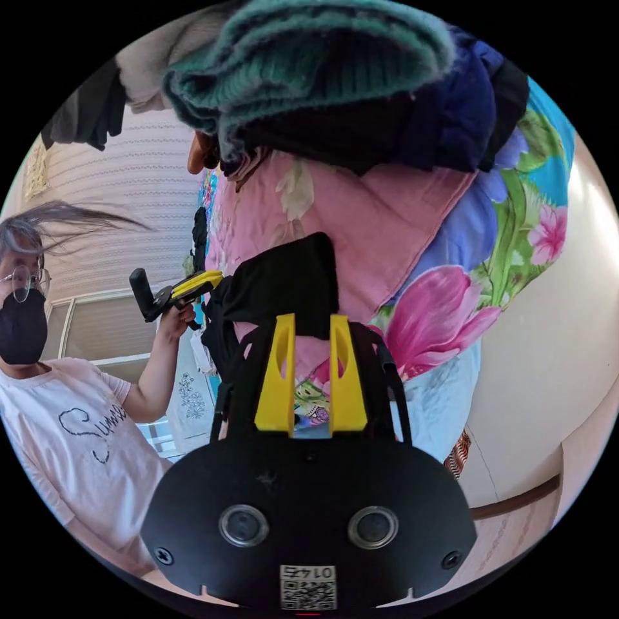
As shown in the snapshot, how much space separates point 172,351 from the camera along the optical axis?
1.096 ft

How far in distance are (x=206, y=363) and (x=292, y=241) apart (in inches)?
38.52

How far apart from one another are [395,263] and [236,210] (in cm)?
38.9

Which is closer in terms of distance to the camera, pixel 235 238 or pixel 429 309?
pixel 429 309

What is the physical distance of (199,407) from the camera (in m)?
1.216

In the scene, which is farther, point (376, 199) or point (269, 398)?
point (376, 199)

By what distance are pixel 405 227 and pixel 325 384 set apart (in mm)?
180

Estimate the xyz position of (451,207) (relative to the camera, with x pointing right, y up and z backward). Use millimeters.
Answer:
(84, 64, -75)

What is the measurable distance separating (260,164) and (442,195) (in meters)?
0.305

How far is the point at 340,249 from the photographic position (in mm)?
149

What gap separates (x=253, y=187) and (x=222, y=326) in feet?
1.313

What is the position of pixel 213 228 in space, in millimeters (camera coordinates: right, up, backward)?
(-356, 322, -569)

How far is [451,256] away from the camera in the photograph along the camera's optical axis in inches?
3.57

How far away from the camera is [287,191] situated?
194 millimetres

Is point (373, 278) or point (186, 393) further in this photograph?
point (186, 393)

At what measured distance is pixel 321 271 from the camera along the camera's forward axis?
0.547 feet

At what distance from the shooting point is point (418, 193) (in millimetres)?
86

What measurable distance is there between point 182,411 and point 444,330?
67.32 inches

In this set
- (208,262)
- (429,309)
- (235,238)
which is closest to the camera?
(429,309)

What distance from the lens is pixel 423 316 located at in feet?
0.401

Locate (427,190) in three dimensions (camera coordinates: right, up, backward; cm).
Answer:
(7.3, 7.7, -8.1)

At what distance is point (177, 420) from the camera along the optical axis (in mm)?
1087

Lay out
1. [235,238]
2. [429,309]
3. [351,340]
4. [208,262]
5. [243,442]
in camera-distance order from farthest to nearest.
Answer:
[208,262], [235,238], [429,309], [351,340], [243,442]
